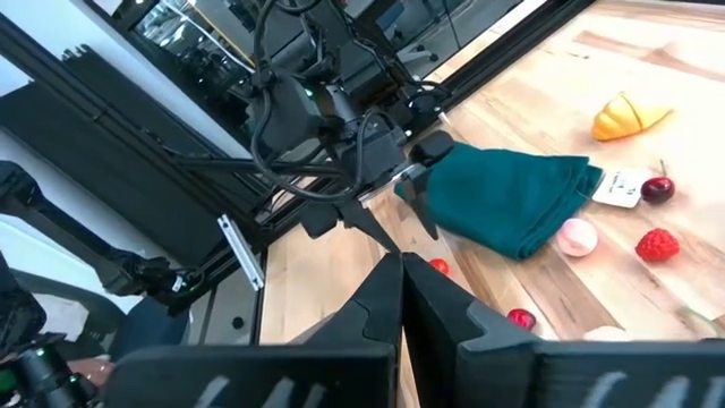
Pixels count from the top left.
Quick check: width of the strawberry at (x=658, y=247)?
=> Around 27mm
How far back from the lens is the dark cherry at (x=658, y=187)?
=> Around 309mm
